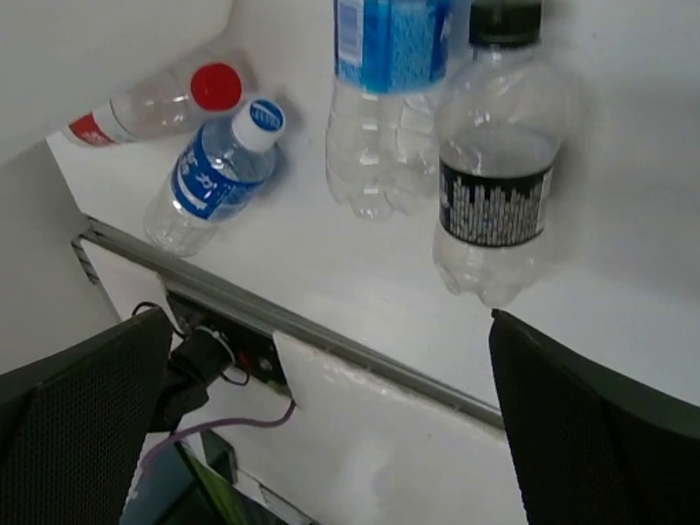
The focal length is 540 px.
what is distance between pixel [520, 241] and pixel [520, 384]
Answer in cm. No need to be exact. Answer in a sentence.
The distance from pixel [520, 241] to pixel [520, 384] is 16 cm.
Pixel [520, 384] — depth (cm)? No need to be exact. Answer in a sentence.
The camera sees pixel [520, 384] at a depth of 12 cm.
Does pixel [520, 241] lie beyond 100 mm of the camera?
Yes
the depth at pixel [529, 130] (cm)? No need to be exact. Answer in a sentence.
Pixel [529, 130] sits 25 cm from the camera.
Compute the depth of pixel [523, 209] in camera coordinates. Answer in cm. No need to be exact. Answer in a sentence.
Pixel [523, 209] sits 26 cm from the camera.
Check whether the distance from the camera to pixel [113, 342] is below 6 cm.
No
